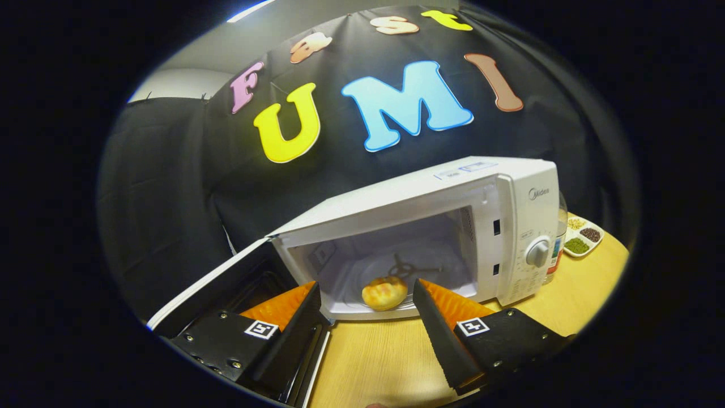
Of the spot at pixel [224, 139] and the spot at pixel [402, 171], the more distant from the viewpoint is the spot at pixel [224, 139].
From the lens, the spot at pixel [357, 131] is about 20.7 in away.
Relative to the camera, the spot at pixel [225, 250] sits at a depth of 28.9 in.
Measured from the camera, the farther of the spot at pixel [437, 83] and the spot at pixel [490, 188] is the spot at pixel [437, 83].
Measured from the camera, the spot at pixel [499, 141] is 16.3 in away.
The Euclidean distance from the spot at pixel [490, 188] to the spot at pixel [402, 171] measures 15.3 in.
